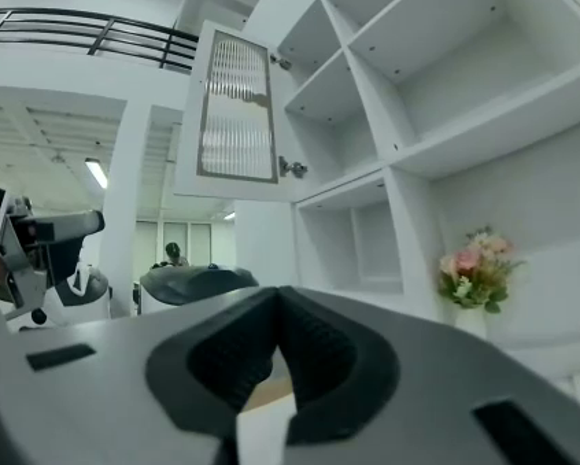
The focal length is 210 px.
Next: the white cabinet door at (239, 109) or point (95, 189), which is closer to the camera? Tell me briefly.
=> The white cabinet door at (239, 109) is in front.
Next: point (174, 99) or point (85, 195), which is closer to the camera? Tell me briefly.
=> Point (174, 99) is in front.
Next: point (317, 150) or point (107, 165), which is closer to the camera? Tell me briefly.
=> Point (317, 150) is in front.
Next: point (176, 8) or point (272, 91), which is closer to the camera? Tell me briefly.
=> Point (272, 91) is in front.
